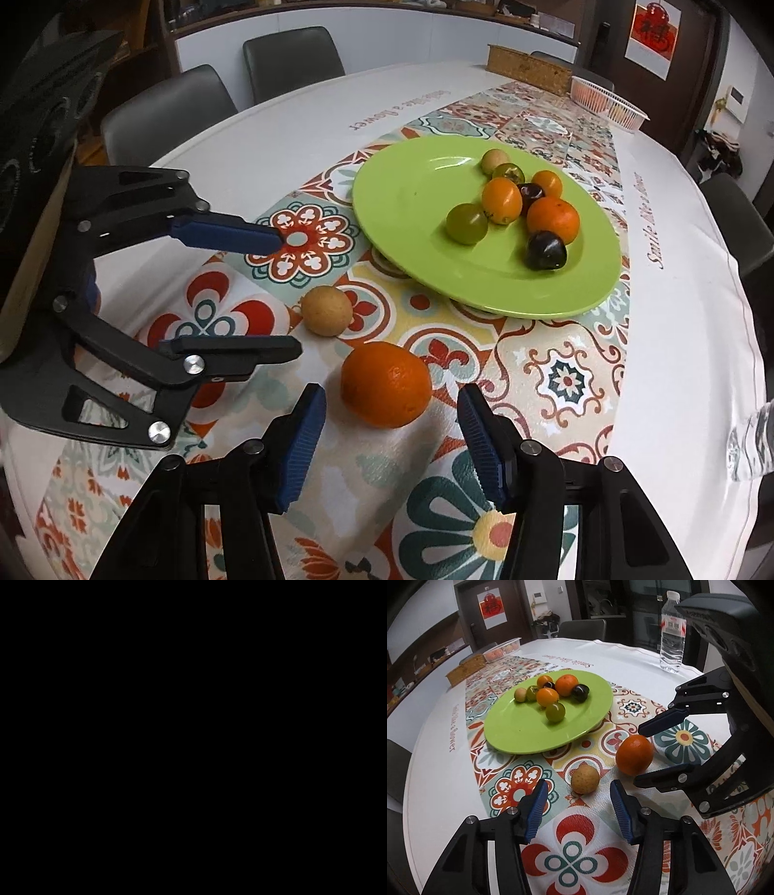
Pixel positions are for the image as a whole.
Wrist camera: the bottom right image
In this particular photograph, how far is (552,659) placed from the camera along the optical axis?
1.416 feet

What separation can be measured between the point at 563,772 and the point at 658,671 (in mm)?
328

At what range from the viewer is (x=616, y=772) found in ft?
0.495

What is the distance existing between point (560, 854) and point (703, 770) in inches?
5.14

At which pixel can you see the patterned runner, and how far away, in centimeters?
(573,854), 10.5 centimeters

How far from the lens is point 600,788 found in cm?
14.3

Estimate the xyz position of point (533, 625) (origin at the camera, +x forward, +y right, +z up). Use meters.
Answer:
(1.556, -0.649, 1.710)

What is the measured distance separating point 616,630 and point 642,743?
258.0cm

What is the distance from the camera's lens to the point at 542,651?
54.7 cm

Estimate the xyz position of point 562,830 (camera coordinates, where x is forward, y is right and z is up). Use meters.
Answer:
(0.120, -0.015, -0.079)

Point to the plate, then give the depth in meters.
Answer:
(522, 735), 0.197 meters

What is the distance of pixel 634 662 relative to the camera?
34.4 cm

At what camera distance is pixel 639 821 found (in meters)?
0.067

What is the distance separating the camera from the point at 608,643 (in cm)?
50.2

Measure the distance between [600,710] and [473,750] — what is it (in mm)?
214

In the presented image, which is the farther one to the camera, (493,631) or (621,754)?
(493,631)

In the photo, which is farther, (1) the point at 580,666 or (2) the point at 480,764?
(1) the point at 580,666

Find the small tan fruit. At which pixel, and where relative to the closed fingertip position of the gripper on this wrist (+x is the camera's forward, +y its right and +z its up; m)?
(584,779), offset (-0.002, 0.006, 0.004)

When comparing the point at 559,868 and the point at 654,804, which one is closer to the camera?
the point at 559,868

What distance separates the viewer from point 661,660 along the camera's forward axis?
0.949 ft
